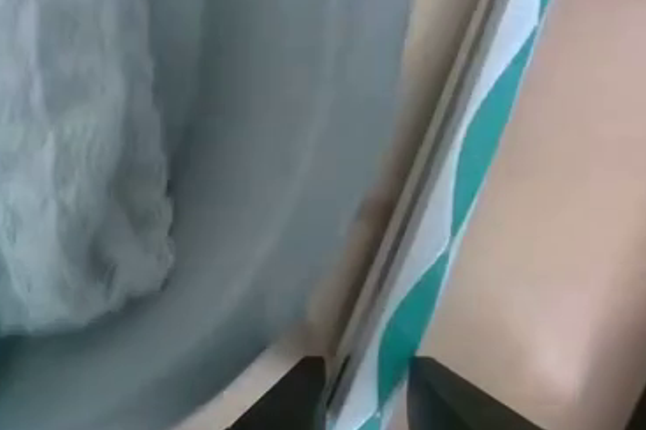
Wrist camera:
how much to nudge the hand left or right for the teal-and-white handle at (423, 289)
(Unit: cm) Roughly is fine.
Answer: I'd say 1cm to the right.
